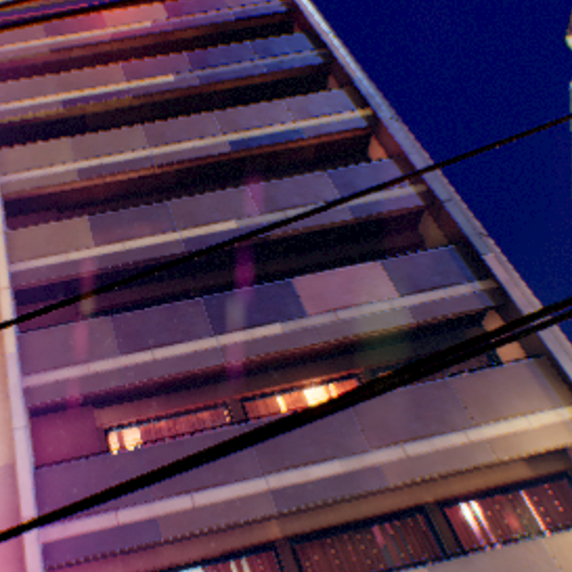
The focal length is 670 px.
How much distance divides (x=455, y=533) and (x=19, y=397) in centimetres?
865

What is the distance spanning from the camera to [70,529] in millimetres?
10743

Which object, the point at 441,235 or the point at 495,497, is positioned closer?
the point at 495,497

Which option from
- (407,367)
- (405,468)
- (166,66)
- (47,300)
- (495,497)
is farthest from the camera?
(166,66)

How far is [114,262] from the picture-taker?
48.2ft

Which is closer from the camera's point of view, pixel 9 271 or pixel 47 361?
pixel 47 361

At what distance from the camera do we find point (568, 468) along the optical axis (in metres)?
14.4

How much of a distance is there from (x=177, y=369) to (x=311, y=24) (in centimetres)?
1326

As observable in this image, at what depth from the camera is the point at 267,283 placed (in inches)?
581

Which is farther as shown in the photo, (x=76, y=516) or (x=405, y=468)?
(x=405, y=468)

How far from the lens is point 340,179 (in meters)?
17.2

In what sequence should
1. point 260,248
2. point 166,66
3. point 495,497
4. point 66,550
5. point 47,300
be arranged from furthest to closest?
1. point 166,66
2. point 260,248
3. point 47,300
4. point 495,497
5. point 66,550

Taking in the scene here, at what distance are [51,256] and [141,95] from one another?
651 cm

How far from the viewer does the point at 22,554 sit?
34.5ft

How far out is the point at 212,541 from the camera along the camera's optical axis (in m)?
12.3

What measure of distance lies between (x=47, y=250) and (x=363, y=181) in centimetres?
785

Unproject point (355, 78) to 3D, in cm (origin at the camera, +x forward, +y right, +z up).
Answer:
(1982, 175, 583)

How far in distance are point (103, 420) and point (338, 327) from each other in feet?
17.2

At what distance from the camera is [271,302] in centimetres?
1442

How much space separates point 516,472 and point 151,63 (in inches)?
572

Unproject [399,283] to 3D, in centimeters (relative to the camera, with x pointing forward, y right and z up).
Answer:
(1512, 227, 5)

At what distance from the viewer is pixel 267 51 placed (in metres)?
20.7

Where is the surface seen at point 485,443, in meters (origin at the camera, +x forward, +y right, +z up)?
(12.84, 3.40, -2.81)
